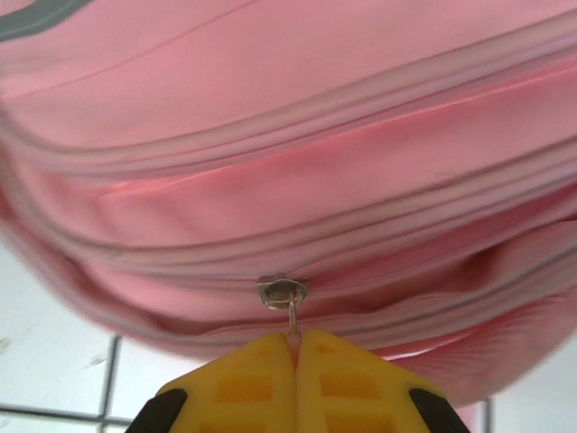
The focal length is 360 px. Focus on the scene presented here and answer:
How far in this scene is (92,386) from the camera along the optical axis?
188mm

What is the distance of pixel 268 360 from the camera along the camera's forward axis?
7.5 centimetres

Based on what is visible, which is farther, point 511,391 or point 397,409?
point 511,391

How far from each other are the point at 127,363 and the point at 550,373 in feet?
0.732

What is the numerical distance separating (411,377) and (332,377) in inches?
0.59

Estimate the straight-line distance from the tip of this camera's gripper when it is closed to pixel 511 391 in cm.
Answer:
15.6

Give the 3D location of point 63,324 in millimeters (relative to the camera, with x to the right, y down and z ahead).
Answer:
(-123, 57, 194)

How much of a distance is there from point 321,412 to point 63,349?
0.189 metres

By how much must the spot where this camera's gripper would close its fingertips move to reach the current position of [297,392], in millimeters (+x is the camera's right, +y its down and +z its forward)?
(0, -4, -31)

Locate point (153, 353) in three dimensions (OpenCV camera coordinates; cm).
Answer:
(-7.2, 7.1, 19.0)

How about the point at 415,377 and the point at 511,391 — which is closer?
the point at 415,377

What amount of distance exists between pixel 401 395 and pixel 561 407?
0.603 ft

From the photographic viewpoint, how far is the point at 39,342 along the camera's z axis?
19.3 centimetres

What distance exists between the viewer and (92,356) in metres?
0.191

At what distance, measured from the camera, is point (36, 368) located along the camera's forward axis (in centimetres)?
19.0

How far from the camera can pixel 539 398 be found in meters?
0.183

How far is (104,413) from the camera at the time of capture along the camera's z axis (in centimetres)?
18.6

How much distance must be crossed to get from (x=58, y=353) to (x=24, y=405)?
3.0 cm

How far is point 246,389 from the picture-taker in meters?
0.071

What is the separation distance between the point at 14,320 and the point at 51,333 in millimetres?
22

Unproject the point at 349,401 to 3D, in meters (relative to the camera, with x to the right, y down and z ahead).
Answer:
(0.010, 0.031, 0.061)

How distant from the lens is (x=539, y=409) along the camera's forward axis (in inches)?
7.16

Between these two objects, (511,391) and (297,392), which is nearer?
(297,392)

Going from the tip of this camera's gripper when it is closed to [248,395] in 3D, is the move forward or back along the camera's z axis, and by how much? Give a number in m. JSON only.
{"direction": "back", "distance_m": 0.023}
